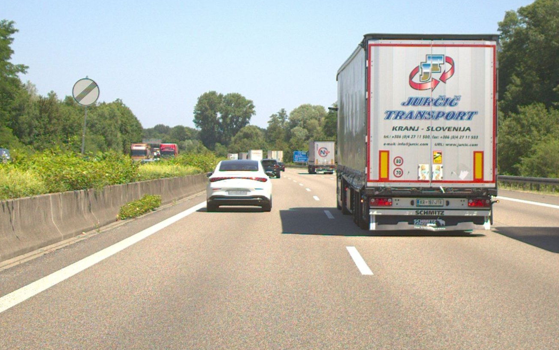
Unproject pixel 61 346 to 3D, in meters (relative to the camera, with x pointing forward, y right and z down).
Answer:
(11.81, -1.75, 1.37)

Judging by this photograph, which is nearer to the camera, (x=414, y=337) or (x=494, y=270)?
(x=414, y=337)

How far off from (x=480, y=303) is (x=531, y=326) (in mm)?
2160

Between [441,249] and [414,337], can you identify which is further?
[441,249]

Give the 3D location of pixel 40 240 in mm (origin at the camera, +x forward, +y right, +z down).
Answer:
(23518, -3836, 1048)

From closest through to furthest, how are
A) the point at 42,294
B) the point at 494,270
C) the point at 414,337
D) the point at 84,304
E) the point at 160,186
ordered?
the point at 414,337
the point at 84,304
the point at 42,294
the point at 494,270
the point at 160,186

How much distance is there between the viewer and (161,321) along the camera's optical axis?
13.7 m

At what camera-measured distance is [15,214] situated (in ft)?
72.6

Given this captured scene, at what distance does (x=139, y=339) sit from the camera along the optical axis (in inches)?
483

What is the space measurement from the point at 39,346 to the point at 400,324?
3.48m

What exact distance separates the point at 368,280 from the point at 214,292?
250 cm

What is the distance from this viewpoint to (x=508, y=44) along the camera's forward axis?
2703 centimetres

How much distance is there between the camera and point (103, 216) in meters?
31.2

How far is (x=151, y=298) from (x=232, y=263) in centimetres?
505

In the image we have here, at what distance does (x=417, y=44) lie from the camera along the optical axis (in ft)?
89.0

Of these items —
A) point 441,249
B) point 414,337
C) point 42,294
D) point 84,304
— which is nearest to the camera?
point 414,337

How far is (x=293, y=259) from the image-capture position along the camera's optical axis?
22060mm

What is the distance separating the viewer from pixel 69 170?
2800 centimetres

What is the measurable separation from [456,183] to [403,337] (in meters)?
14.7

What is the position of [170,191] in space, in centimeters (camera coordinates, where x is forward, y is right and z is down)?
(4691, -350, 53)

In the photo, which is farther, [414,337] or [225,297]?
[225,297]

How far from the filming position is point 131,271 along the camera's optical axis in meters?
19.7

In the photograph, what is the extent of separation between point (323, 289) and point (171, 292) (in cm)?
177
